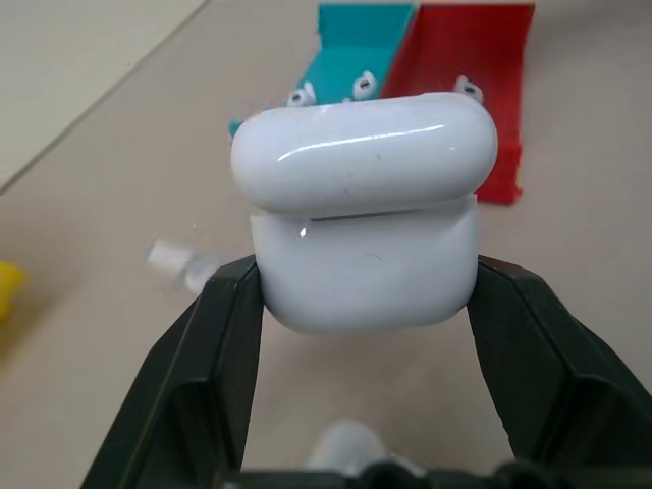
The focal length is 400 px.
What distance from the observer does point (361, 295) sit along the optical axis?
82mm

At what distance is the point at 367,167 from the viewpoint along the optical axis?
7.0cm

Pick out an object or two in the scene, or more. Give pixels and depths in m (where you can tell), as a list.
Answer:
- teal tray (356, 24)
- white case (365, 234): 0.080 m

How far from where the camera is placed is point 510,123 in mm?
213

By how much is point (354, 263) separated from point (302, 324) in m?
0.02

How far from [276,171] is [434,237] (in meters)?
0.03

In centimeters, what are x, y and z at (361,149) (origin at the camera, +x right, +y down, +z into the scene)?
(0.6, -1.7, 7.0)

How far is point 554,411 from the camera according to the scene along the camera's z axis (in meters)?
0.06

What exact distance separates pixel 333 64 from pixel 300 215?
0.23 m

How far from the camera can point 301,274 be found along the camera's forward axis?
3.22 inches

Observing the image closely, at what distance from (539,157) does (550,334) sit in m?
0.17

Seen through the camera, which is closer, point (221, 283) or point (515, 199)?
point (221, 283)

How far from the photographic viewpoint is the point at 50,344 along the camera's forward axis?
17.1 centimetres

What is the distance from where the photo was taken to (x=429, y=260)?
0.263ft

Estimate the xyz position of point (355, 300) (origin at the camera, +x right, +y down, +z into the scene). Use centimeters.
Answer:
(0.6, 1.0, 8.2)

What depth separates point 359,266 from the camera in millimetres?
81

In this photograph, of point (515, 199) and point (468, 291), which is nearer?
point (468, 291)

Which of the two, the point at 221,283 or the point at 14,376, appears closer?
the point at 221,283
